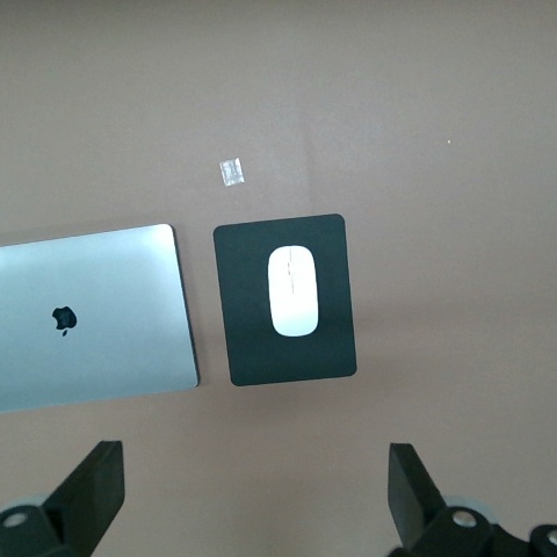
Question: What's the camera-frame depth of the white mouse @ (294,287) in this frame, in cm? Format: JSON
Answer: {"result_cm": 56.6}

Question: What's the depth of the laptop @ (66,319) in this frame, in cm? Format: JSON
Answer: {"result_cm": 56.9}

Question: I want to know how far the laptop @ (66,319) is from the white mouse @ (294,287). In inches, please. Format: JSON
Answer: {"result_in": 11.5}

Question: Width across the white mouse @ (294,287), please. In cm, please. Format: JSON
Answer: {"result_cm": 5.8}

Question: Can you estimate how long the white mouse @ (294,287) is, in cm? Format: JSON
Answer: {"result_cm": 11.3}

